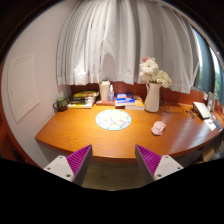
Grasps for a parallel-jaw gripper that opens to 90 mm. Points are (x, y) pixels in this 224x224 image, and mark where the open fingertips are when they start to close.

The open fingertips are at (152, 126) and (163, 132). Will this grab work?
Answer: Yes

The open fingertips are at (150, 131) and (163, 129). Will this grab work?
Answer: No

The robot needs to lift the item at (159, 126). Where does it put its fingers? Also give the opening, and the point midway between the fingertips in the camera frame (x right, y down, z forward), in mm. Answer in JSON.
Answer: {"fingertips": [[151, 125], [164, 133]], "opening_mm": 87, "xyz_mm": [256, 99, 436]}

